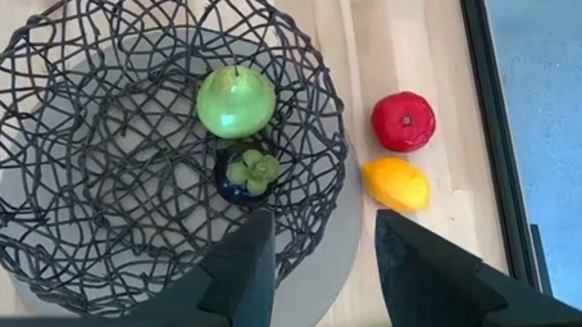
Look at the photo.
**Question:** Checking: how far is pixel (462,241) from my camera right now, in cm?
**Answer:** About 48.4 cm.

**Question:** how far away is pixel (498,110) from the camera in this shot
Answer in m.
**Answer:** 0.510 m.

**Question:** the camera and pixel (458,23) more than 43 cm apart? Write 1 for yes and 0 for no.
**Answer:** 1

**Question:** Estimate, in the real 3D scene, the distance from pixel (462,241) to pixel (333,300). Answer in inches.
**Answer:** Close to 6.5 in.

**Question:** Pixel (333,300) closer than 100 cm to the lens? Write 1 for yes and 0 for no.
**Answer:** 1

